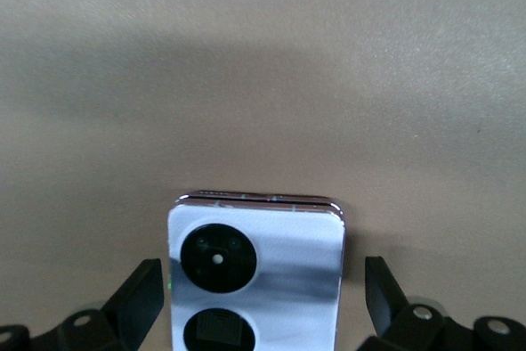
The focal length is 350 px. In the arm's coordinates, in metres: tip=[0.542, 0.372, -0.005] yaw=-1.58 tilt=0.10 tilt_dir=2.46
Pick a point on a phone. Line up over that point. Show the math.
Phone: pixel (255, 257)
Going straight down, the gripper lands at: (264, 264)
Gap right in the picture ≈ -0.001 m
Gap up in the picture ≈ 0.014 m
Picture right, in the arm's axes = (cos(yaw), sin(yaw)) = (cos(-1.58), sin(-1.58)) = (-0.009, -1.000)
Picture up, in the arm's axes = (-sin(yaw), cos(yaw)) = (1.000, -0.009)
Move = gap right × picture right + gap up × picture up = -0.001 × (-0.009, -1.000) + 0.014 × (1.000, -0.009) = (0.014, 0.001) m
Target = tip + move = (0.542, 0.372) + (0.014, 0.001) = (0.556, 0.373) m
Length of the move = √(0.014² + 0.001²) = 0.014 m
Lined up before moving (within 0.02 m)? 0.014 < 0.02, so yes
